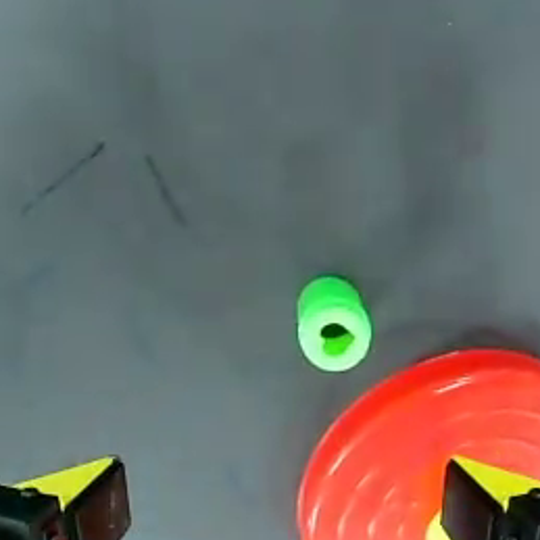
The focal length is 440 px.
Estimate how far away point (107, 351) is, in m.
0.20
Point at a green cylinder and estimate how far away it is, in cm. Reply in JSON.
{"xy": [332, 315], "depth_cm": 14.0}
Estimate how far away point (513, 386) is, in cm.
17.7
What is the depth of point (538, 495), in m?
0.08
